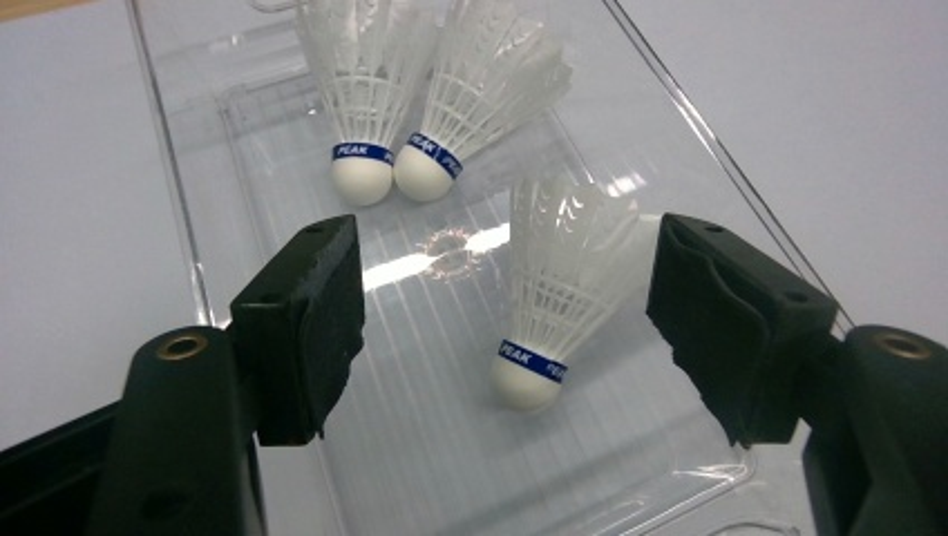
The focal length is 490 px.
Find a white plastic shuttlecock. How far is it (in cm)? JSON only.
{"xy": [577, 240], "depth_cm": 15.8}
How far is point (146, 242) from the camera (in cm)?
21.1
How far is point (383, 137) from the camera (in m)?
0.198
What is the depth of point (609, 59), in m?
0.258
